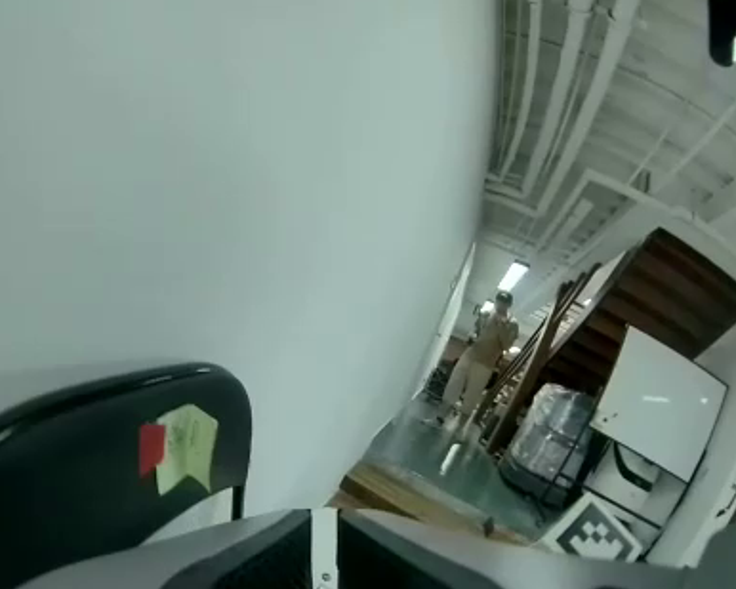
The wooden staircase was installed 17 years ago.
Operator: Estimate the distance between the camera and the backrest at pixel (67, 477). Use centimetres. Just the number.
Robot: 8.9
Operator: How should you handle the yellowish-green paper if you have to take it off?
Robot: Pinch it gently by a loose edge and peel it away slowly so it doesn't tear.
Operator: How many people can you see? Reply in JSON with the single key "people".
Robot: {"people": 1}
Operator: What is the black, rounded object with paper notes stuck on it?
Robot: It is the backrest of a chair.
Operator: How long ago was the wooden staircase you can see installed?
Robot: 17 years ago
